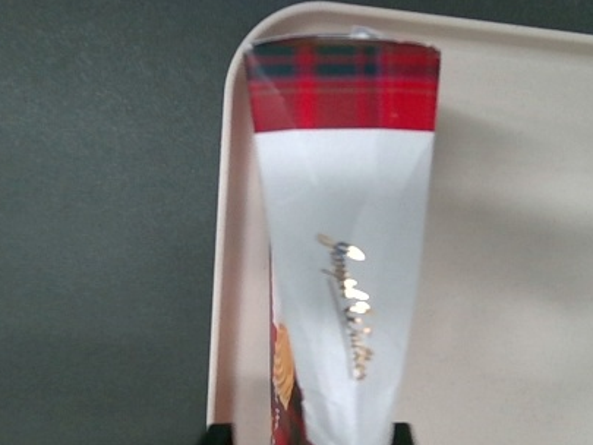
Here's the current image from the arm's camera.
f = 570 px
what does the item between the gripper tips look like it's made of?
thin printed cardboard
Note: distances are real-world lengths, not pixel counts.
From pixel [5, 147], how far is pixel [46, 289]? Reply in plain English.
The estimated distance from pixel [46, 289] to pixel [5, 147] is 2.2 in.
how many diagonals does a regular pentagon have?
a regular pentagon has five diagonals.
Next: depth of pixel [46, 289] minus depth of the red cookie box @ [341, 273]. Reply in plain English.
The front-to-back separation from the red cookie box @ [341, 273] back to pixel [46, 289] is 4.6 in.
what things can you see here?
a tartan-topped box, a pale tray, a dark surface, gripper tips
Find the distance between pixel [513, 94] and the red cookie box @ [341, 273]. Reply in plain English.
Pixel [513, 94] and the red cookie box @ [341, 273] sit about 5.2 in from each other.
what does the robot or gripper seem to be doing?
it seems to be picking up a box from a tray or setting it down there.
